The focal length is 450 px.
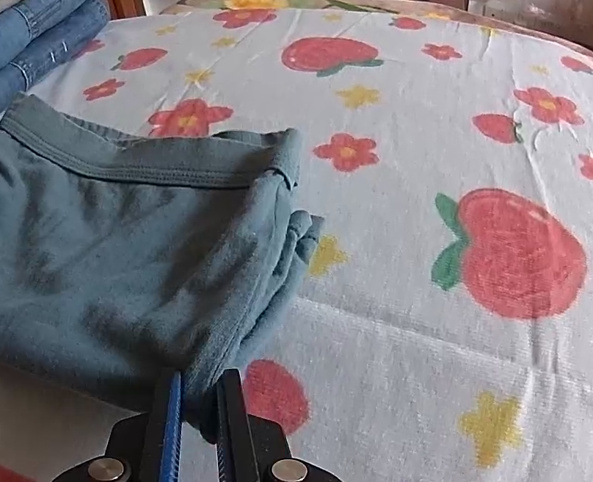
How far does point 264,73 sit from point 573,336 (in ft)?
0.91

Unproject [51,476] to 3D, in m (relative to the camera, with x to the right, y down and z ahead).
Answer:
(-0.088, 0.088, 0.135)

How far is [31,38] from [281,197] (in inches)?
12.81

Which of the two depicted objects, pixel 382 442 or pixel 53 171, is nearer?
pixel 382 442

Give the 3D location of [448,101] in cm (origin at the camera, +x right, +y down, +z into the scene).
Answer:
(10.9, -9.6, 29.7)

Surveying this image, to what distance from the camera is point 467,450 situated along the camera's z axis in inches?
5.54

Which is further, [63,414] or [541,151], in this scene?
[541,151]

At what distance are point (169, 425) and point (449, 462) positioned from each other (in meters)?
0.10

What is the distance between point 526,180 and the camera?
9.33 inches

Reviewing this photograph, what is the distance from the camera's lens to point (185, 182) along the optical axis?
0.21 meters

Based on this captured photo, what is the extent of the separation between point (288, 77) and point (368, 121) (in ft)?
0.28

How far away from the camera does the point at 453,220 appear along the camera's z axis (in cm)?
21.7

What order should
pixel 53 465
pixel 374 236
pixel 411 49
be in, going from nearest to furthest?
pixel 53 465 → pixel 374 236 → pixel 411 49

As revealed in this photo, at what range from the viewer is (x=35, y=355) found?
14.2 cm

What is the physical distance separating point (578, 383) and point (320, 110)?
220 millimetres

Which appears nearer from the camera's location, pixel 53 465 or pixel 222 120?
pixel 53 465

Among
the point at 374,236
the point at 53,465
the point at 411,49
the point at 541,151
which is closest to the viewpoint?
the point at 53,465

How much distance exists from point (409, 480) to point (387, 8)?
1.38m

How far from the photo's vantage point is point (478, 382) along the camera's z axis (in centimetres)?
15.8

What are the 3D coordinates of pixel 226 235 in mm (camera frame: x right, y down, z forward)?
(-27, -2, 173)

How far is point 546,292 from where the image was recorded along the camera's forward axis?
0.605ft

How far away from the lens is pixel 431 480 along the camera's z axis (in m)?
0.14

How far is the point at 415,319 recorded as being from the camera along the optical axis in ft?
0.59
